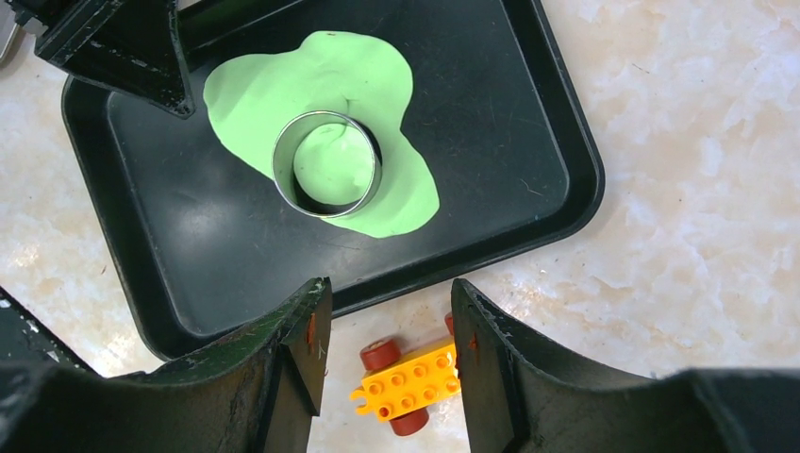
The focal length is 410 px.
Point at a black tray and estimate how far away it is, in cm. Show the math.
Pixel: (215, 252)
Edge pixels: (100, 219), (560, 57)
Size in the image = √((560 − 100)² + (219 − 57)²) = 488 px
Actual size ≈ 34.1 cm
Depth = focal length × actual size ÷ size in the image = 410 × 34.1 ÷ 488 = 28.6 cm
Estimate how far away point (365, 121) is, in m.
0.293
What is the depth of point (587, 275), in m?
0.278
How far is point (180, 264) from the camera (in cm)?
31.8
